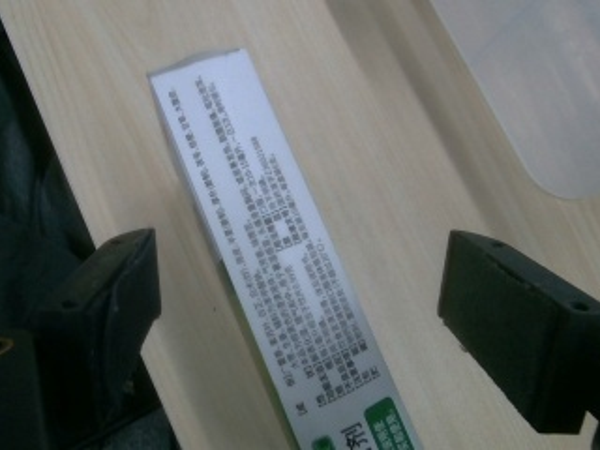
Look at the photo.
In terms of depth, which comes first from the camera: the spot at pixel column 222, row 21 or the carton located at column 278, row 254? the carton located at column 278, row 254
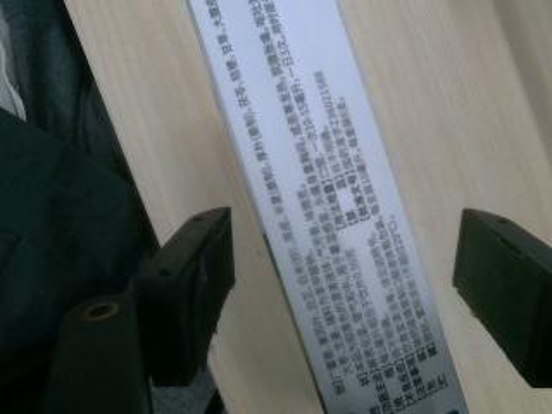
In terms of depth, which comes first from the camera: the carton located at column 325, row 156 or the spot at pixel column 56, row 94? the carton located at column 325, row 156
